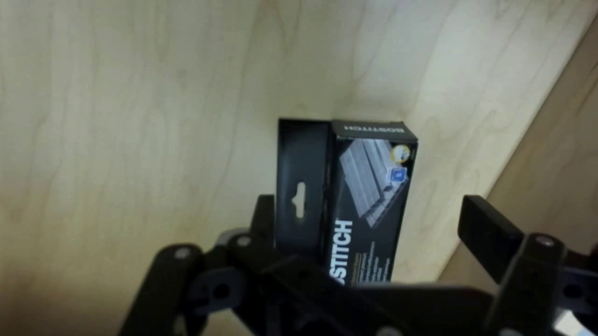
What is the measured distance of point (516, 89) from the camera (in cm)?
19.6

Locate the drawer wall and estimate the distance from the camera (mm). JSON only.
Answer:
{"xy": [554, 161], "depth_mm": 186}

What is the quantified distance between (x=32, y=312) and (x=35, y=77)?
0.190 m

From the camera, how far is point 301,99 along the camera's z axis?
19.7cm

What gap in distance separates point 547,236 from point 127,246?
24.1cm

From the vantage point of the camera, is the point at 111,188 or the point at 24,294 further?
the point at 24,294

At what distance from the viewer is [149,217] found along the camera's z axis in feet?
0.751

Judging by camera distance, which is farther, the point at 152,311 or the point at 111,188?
the point at 111,188

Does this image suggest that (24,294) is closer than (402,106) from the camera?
No

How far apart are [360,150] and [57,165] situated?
186 mm

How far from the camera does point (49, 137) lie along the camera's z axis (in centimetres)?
20.5

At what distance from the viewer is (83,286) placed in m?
0.255

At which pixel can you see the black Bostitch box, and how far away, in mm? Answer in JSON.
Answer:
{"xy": [369, 200], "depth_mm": 178}

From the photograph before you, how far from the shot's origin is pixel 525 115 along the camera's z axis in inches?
7.98

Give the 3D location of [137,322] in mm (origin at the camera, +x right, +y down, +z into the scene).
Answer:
(-39, 36, 80)

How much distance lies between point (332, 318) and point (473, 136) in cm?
17.3

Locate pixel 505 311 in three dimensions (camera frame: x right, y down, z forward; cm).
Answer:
(4.5, 3.1, 7.5)

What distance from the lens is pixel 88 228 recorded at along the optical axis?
0.233 meters

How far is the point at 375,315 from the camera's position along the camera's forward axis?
7.4 cm
